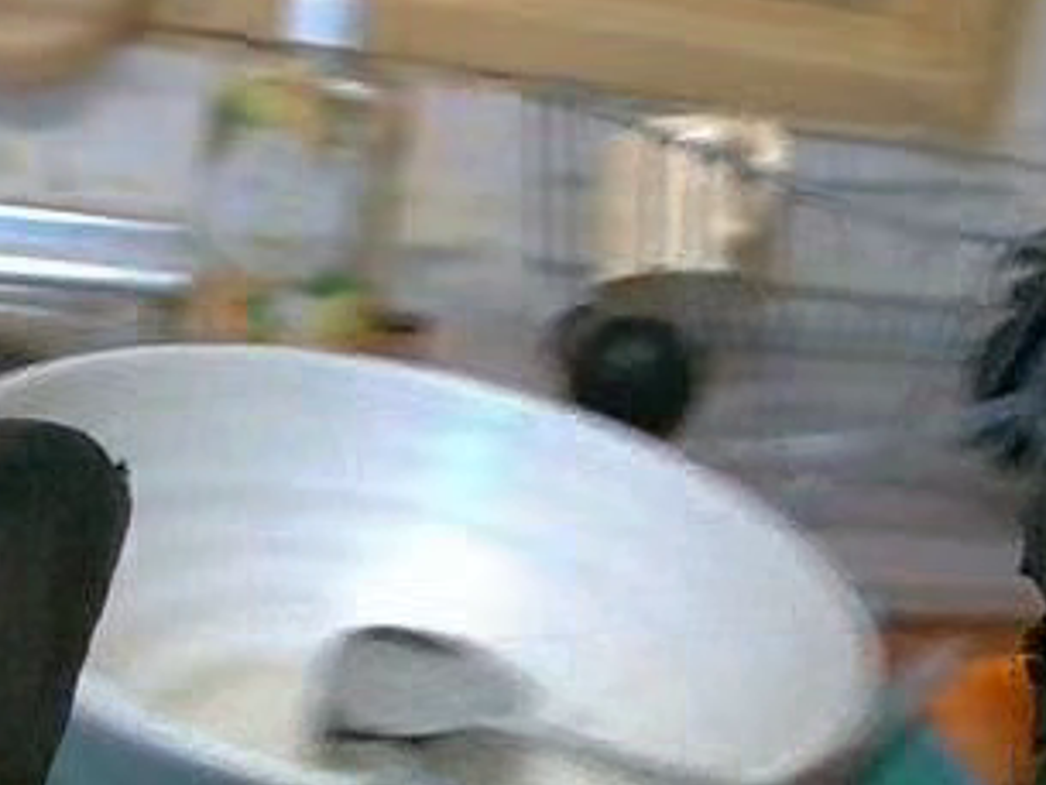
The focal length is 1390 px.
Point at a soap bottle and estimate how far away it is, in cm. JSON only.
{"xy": [296, 214], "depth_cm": 52.2}
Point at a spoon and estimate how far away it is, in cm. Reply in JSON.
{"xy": [409, 687], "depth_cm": 26.7}
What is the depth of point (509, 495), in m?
0.304
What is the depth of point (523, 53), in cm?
66.1
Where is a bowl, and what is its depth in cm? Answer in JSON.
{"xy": [317, 495], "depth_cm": 30.4}
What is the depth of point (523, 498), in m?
0.303
